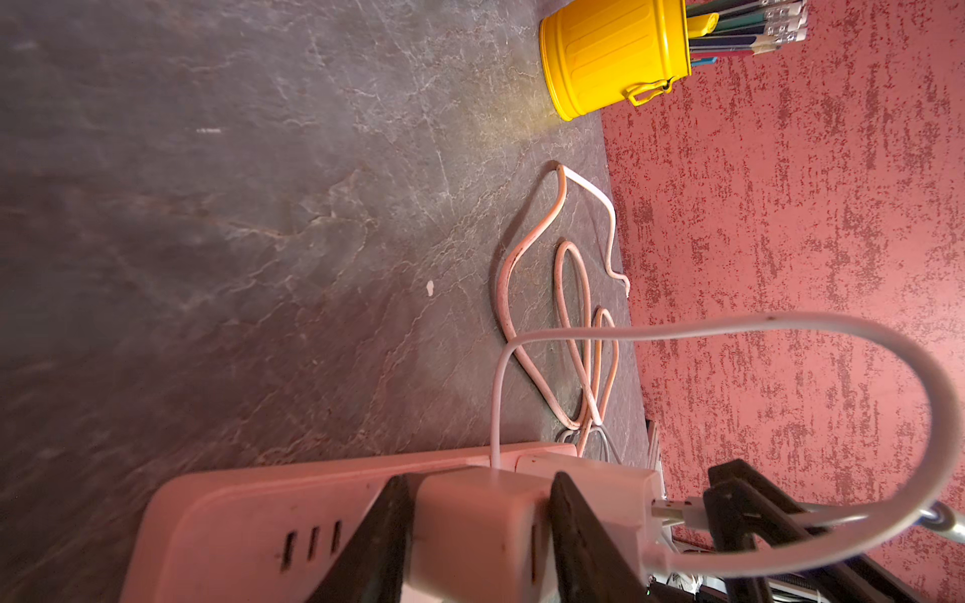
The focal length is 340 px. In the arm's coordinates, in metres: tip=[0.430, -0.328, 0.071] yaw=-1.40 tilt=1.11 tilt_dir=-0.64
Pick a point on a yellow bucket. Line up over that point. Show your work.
Yellow bucket: at (614, 48)
Where the gripper would land: (479, 490)
Error right in the picture ~ 0.185 m
Error up in the picture ~ 0.285 m
Picture right, in the arm's axes = (cos(yaw), sin(yaw)) = (cos(-1.40), sin(-1.40)) = (0.170, -0.985)
Picture up, in the arm's axes = (-sin(yaw), cos(yaw)) = (0.985, 0.170)
Move = error right * picture right + error up * picture up = 0.185 * (0.170, -0.985) + 0.285 * (0.985, 0.170) = (0.312, -0.134) m
New position = tip + move = (0.430, -0.328) + (0.312, -0.134) = (0.742, -0.462) m
Distance to move = sqrt(0.312**2 + (-0.134)**2) = 0.340 m
Already lined up (within 0.02 m)? 0.340 >= 0.02, so no
